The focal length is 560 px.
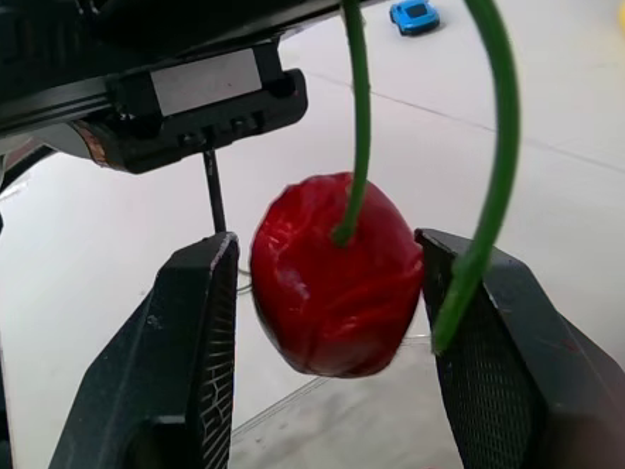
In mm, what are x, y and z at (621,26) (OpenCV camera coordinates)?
(266, -180, 480)

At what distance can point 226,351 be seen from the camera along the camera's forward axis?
8.0cm

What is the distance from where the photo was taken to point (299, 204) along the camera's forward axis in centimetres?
8.0

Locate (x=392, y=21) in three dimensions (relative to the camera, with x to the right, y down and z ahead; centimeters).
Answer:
(9.5, -25.5, 65.6)

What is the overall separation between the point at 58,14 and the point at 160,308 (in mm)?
45

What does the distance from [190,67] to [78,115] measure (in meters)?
0.02

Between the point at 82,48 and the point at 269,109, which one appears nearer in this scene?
the point at 82,48

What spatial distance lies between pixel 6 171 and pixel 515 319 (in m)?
0.20

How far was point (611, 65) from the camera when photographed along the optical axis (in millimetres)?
443

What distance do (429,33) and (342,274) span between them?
0.58 m

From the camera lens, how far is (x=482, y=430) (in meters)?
0.07

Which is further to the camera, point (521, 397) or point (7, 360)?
point (7, 360)

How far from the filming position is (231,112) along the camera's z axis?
0.10 metres

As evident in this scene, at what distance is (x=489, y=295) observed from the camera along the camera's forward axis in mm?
71

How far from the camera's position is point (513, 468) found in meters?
0.07

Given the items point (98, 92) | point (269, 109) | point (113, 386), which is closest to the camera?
point (113, 386)

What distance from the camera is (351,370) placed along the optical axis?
0.08 metres
